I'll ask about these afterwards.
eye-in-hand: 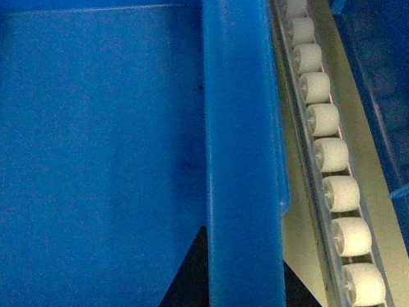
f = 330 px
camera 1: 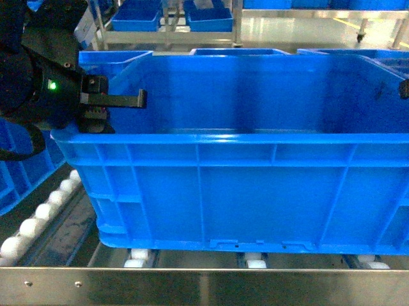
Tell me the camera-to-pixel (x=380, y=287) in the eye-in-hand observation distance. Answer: 24 cm
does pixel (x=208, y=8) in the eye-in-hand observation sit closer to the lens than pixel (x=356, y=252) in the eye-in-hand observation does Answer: Yes
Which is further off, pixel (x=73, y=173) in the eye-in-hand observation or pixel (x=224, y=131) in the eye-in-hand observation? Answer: Pixel (x=73, y=173) in the eye-in-hand observation
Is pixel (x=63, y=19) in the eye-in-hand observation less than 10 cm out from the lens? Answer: No
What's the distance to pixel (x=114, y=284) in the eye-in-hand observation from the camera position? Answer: 22 cm
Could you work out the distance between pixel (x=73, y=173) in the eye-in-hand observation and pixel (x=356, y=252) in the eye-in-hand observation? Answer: 22 cm
